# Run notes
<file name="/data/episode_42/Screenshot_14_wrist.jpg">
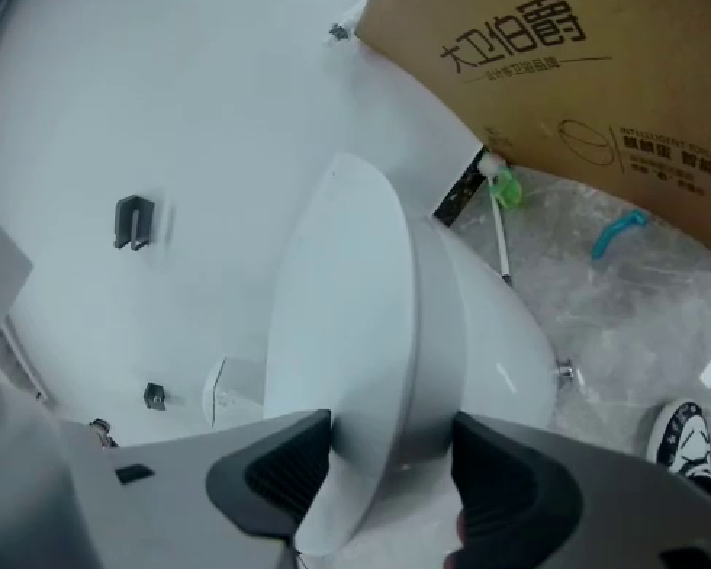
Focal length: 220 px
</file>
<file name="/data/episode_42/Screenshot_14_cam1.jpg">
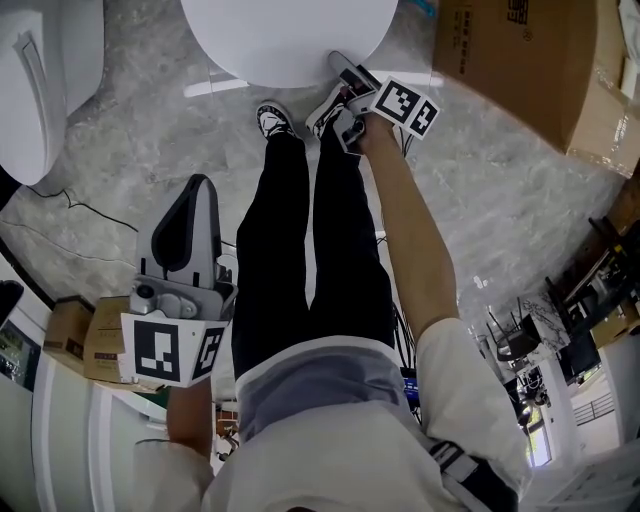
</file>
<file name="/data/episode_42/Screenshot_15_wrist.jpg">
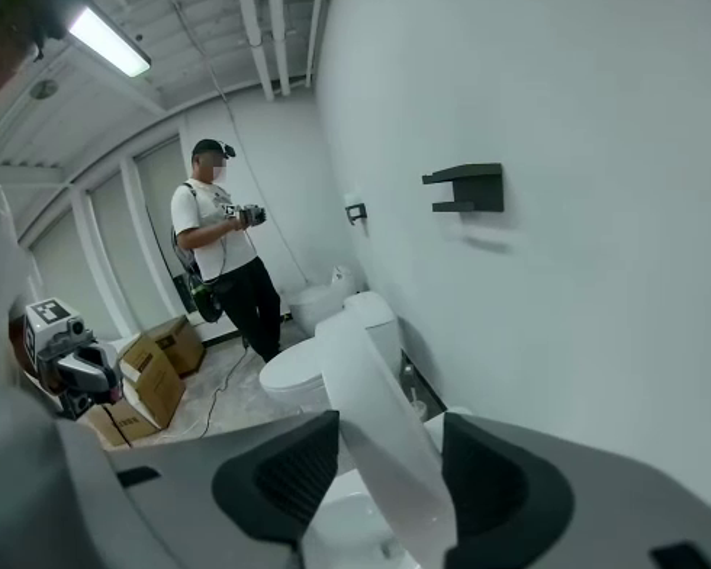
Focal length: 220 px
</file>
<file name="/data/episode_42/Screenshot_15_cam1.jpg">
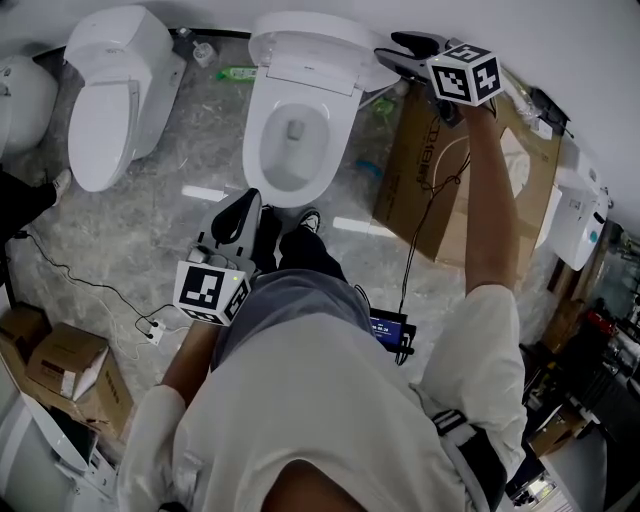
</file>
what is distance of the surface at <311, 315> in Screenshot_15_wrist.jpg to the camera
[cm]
190
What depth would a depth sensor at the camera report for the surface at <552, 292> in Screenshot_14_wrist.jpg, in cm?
38
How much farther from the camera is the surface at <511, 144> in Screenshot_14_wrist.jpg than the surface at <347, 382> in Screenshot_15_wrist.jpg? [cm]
40
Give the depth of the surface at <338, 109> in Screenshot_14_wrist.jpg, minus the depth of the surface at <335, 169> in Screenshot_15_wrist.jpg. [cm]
-144
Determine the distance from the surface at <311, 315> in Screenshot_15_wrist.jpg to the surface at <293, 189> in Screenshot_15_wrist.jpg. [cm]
140
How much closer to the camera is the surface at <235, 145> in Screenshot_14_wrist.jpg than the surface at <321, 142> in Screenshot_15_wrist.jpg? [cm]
163
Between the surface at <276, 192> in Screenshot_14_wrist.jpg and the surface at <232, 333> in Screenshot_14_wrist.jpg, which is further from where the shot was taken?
surface at <232, 333> in Screenshot_14_wrist.jpg
